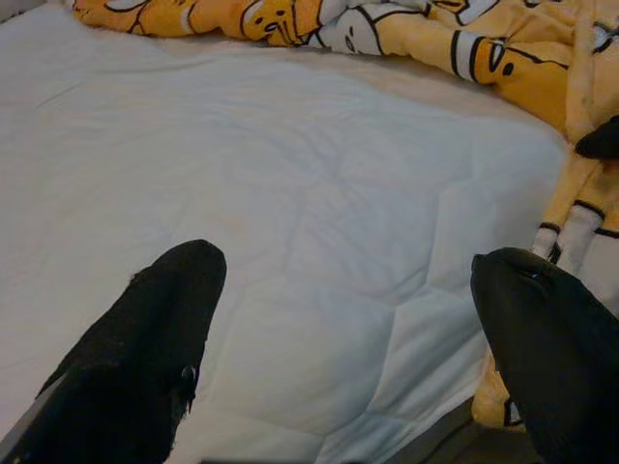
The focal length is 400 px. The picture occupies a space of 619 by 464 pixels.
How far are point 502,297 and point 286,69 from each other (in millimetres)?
504

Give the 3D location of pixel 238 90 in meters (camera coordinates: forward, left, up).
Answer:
(0.513, 0.098, 0.187)

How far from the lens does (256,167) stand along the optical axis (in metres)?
0.408

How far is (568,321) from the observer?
68 millimetres

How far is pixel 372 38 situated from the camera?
1.496 feet

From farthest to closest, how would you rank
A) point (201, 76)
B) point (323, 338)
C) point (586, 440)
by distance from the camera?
point (201, 76)
point (323, 338)
point (586, 440)

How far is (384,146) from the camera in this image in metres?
0.396

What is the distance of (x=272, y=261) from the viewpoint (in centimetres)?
33.0

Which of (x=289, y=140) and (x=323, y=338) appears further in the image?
(x=289, y=140)

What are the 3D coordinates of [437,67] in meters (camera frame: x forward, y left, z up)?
(0.454, -0.144, 0.192)

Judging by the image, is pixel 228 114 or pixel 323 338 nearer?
pixel 323 338

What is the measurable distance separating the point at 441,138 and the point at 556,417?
355 mm

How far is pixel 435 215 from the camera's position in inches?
13.38

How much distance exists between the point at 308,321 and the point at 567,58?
1.177 feet

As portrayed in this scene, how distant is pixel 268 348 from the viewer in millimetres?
289

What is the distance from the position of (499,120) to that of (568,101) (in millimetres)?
60

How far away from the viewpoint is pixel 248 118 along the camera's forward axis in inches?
18.42

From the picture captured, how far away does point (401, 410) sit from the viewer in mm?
312

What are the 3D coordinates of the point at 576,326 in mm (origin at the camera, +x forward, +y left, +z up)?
(67, -45, -16)

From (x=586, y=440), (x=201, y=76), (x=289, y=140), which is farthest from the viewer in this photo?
(x=201, y=76)

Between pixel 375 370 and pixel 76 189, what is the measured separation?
1.220ft

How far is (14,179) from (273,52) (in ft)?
1.214
